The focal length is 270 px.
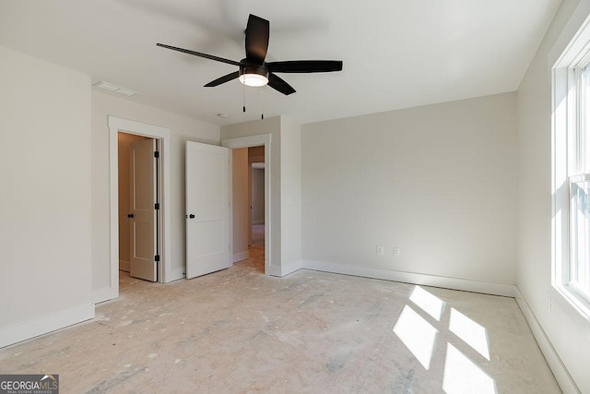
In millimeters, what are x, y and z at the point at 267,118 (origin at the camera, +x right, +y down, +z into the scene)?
(-434, -1250, 4344)

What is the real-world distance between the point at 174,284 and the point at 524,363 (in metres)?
3.87

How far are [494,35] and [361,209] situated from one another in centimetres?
263

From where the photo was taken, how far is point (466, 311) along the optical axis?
2.89 metres

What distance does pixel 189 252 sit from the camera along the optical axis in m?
4.09

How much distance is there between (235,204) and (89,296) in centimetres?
270

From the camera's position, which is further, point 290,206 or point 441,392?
point 290,206

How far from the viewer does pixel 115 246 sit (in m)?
3.38

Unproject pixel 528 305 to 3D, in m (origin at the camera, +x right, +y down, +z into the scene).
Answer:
(2.28, 1.06, 2.65)

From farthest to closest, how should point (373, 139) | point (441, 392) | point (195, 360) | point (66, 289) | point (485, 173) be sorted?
point (373, 139) → point (485, 173) → point (66, 289) → point (195, 360) → point (441, 392)

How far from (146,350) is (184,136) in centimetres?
306

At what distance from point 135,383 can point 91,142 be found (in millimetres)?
2690

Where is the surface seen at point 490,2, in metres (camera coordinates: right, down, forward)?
(1.26, -1.25, 1.75)

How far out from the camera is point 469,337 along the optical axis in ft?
7.78

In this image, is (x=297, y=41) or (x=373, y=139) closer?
(x=297, y=41)

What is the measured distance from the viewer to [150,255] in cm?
401

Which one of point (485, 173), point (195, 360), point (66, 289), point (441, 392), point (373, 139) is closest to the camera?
point (441, 392)

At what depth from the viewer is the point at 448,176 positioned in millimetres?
3617

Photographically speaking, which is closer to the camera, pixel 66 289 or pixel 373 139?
pixel 66 289

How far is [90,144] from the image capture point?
9.58ft

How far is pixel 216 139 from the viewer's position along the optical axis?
4.79m

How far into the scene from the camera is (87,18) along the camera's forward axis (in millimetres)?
1905

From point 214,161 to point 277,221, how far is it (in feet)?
4.76
